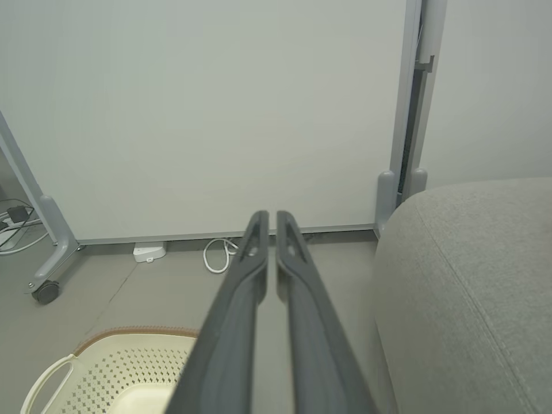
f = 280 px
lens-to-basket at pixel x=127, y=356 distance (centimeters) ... 50.6
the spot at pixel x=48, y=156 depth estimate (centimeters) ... 72.3
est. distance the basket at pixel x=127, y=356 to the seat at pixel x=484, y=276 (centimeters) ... 57.0
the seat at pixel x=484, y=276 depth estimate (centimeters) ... 26.6
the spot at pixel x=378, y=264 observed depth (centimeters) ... 47.9
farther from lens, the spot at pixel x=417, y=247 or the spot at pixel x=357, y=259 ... spot at pixel x=357, y=259
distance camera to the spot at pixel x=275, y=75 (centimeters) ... 60.1
